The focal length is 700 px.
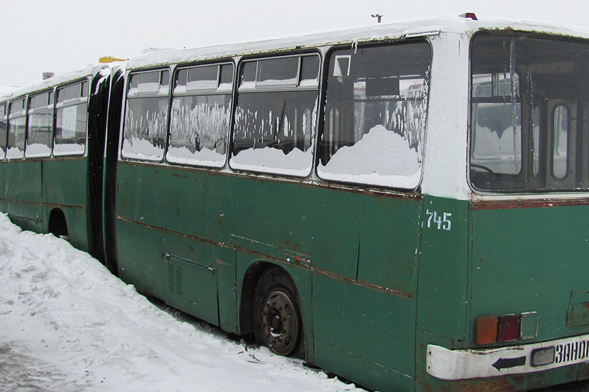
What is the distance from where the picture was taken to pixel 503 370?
4.48m

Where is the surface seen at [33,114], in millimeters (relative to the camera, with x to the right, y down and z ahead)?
(-4657, -1462, 12778)

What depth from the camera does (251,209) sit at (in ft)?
21.3

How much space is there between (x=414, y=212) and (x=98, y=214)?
671cm

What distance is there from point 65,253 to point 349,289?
18.4 feet

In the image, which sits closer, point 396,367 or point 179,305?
point 396,367

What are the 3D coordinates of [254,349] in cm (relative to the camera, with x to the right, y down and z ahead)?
(-38, 146, 673)

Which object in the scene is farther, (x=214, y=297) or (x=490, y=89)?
(x=214, y=297)

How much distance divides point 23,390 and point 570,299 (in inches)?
166

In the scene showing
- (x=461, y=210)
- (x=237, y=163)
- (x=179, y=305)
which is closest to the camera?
(x=461, y=210)

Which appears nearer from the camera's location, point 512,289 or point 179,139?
point 512,289

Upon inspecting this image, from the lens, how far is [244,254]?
658 cm

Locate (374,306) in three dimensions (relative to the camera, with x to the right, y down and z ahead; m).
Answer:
(0.57, 0.80, 5.03)

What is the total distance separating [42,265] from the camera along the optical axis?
28.9 ft

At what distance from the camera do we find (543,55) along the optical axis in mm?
4688

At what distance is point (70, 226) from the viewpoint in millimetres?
10989

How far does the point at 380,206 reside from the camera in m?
4.94

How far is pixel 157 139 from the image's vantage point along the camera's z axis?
8.31m

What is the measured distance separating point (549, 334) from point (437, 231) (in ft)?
3.53

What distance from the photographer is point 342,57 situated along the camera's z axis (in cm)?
541

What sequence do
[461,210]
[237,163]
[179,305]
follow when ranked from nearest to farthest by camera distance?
[461,210], [237,163], [179,305]

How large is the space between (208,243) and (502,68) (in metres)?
3.70

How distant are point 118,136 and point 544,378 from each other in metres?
6.48
